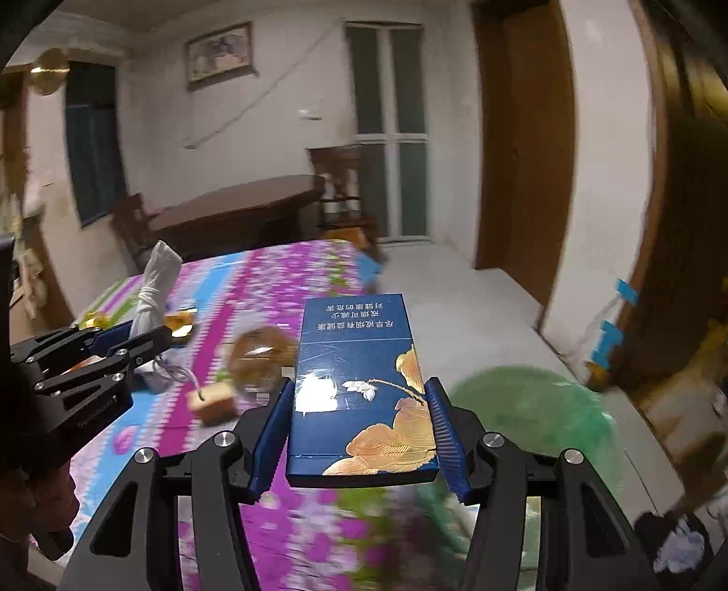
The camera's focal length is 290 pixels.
how far away is the spot at pixel (209, 100) from the camera in this shot
Roughly is fine.
Answer: roughly 175 centimeters
depth from camera for the spot at pixel (443, 79)
Roughly is fine.
Answer: roughly 195 centimeters
Checking: how far is the spot at pixel (472, 94) from the spot at pixel (305, 468)? Roughly is fine.
Answer: roughly 238 centimeters
The spot at pixel (207, 91) closer than the spot at pixel (305, 468)?
Answer: no
Need to know if the spot at pixel (284, 231) is further from the camera than the spot at pixel (267, 241).
Answer: yes
Along the viewing direction, how far away is the spot at pixel (472, 94)? Roughly is fine.
Answer: roughly 166 centimeters
